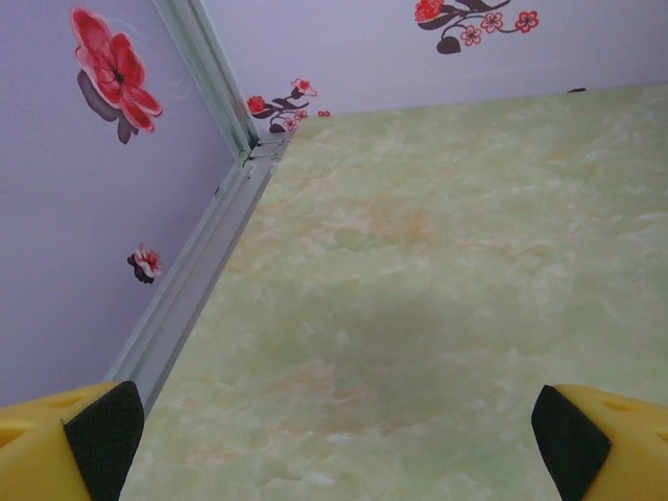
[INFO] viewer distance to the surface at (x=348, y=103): 50.4 cm.
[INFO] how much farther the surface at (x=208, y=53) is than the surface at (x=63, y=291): 12.5 cm.
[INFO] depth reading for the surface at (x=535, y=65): 41.6 cm.
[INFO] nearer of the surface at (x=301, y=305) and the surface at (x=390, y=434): The surface at (x=390, y=434).
